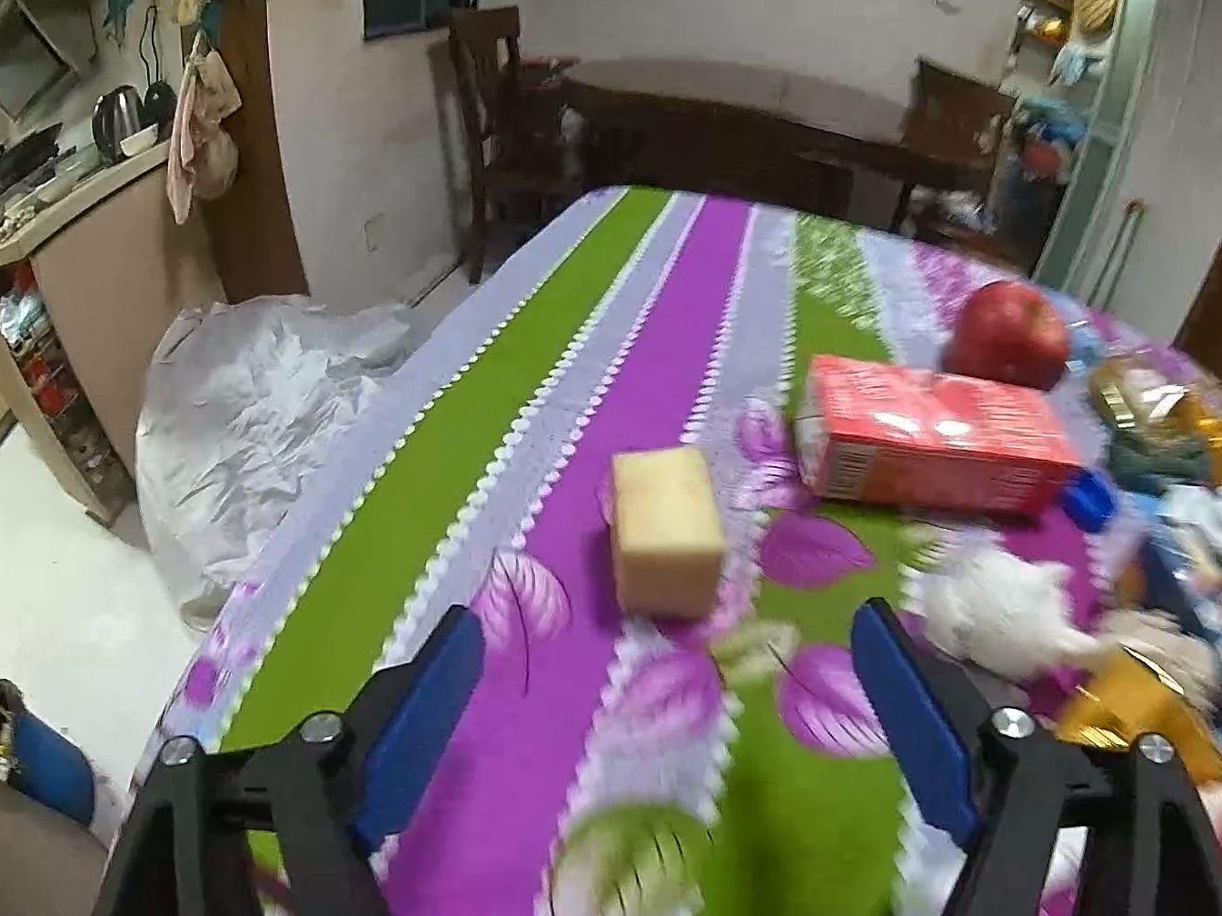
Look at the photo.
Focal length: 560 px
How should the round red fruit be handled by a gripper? It should be grasped gently around its sides so that it is neither bruised nor allowed to roll away.
Can you estimate how wide the tan block located at (664, 529) actually is (millimetres)? 36
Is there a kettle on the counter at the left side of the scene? Yes, a kettle is standing on the counter at the left.
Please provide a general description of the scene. An open gripper with blue pads is positioned over a table covered with a striped cloth in purple, green and pale lavender. Several items rest on the cloth, most of them grouped toward the right side. A dark wooden table with chairs and a cluttered counter are visible in the background.
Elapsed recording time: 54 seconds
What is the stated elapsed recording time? The stated elapsed recording time is 54 seconds.
